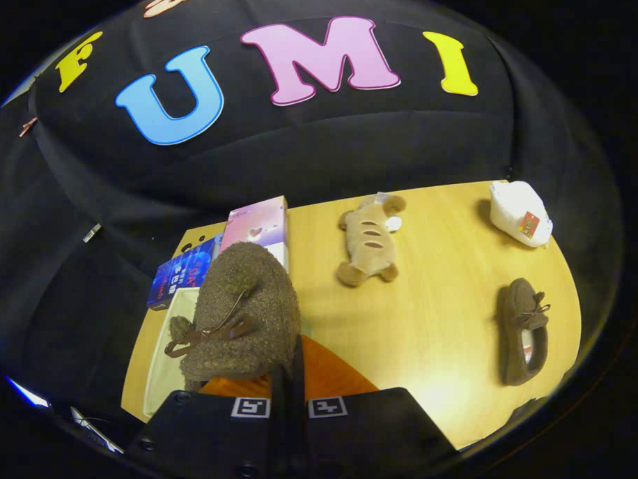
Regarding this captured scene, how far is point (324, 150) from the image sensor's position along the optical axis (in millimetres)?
614

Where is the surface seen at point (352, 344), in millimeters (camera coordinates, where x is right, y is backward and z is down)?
(64, -357, 208)

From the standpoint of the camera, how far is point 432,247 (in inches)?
18.36

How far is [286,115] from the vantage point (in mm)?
522

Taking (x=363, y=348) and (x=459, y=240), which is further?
(x=459, y=240)

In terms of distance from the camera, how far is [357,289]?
441 mm

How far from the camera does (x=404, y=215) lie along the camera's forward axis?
56.1cm

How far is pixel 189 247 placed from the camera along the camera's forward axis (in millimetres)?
714

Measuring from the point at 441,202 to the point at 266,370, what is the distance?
621 millimetres

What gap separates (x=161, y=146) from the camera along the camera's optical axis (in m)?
0.529

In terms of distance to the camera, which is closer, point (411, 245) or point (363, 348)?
point (363, 348)

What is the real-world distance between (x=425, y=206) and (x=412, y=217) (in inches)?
2.61

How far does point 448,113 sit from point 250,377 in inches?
31.59

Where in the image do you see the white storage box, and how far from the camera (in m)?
[161,374], 0.223 m

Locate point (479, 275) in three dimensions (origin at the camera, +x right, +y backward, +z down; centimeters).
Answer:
(33.4, -38.0, 7.9)

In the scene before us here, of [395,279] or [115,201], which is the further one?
[115,201]

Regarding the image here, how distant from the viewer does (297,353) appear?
11.2 cm

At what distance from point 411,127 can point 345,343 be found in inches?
25.77
